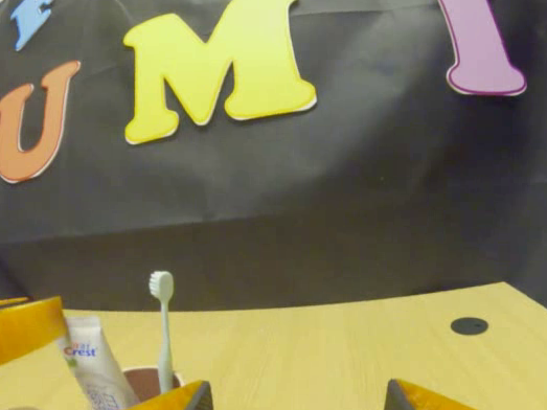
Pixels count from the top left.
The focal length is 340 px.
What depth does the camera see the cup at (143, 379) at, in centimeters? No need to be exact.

21

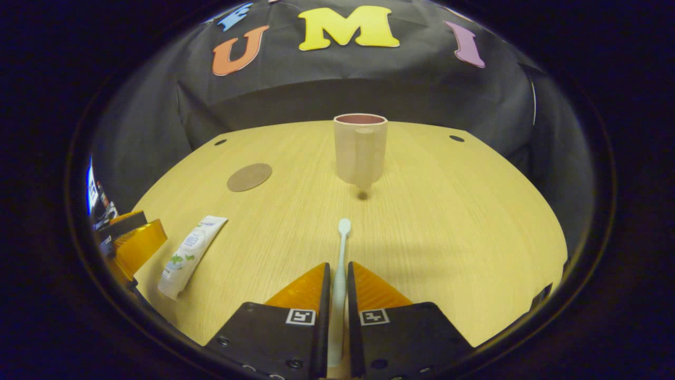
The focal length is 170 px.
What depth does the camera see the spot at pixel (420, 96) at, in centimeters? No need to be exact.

44

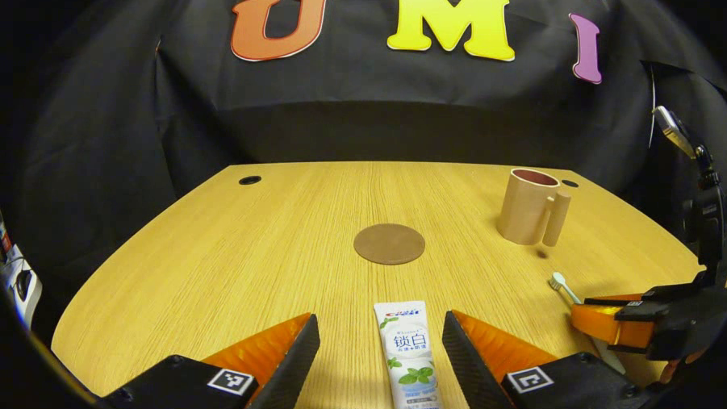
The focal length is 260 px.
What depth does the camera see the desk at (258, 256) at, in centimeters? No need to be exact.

29

